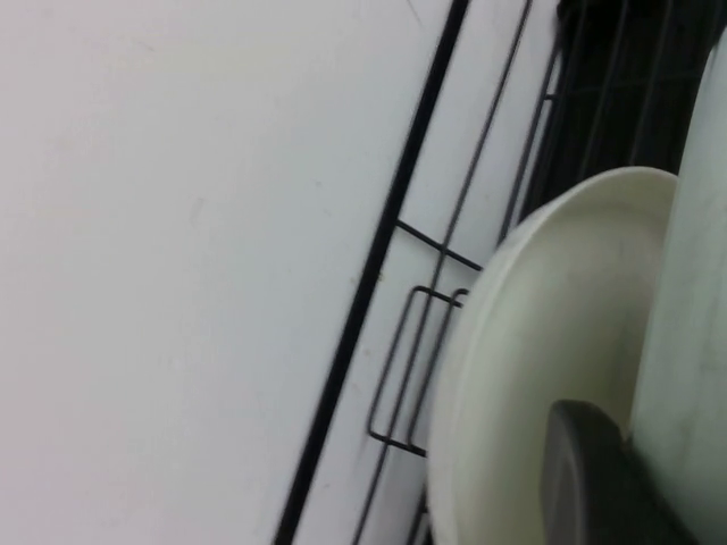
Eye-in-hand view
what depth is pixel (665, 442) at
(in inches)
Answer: 3.7 inches
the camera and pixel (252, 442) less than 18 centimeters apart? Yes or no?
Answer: No
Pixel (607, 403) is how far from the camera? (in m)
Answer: 0.266 meters
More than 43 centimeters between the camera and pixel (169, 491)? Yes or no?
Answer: No
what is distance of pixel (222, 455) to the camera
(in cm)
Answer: 28.7 centimeters
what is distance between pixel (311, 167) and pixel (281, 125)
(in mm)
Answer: 23 millimeters
